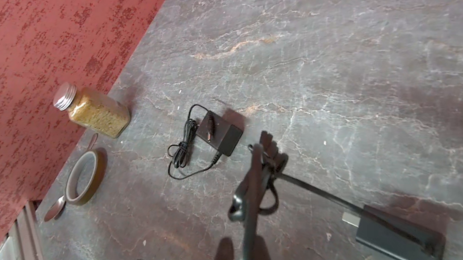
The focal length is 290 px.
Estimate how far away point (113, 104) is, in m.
0.506
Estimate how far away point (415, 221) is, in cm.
21.6
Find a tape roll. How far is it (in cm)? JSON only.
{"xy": [86, 177], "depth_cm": 50.8}
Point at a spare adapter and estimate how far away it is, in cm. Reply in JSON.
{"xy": [217, 136], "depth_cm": 34.2}
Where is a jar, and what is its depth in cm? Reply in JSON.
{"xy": [95, 111], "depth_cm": 47.4}
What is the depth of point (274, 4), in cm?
42.6
